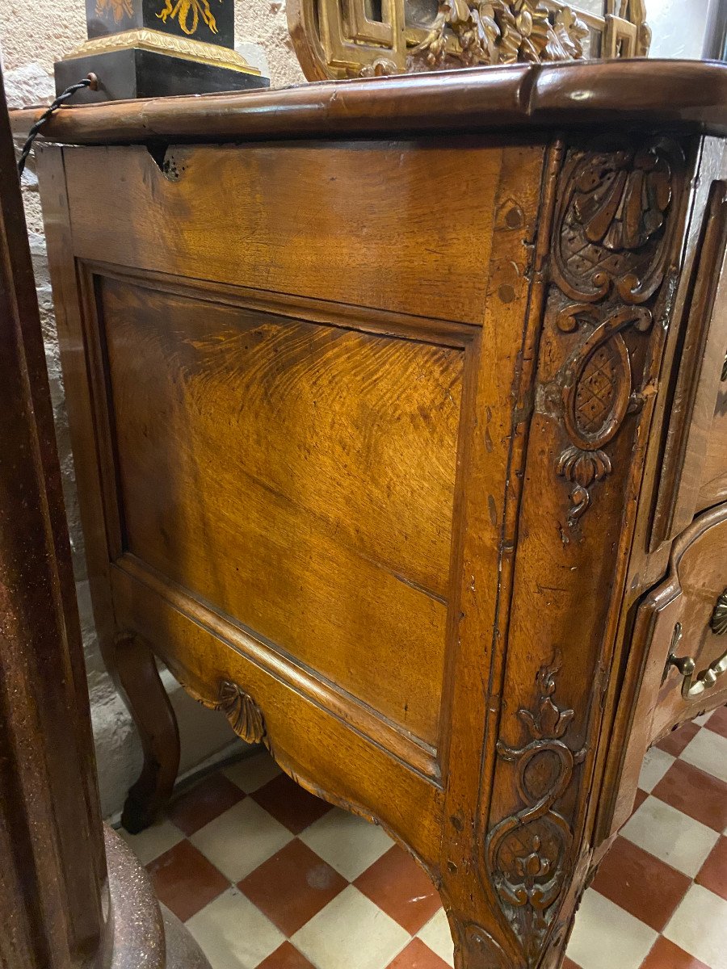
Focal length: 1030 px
The physical width of the red floor tile at (292, 887) comes out to 10.0 centimetres.
The camera is separated from the red floor tile at (292, 887) by 111.7 centimetres.
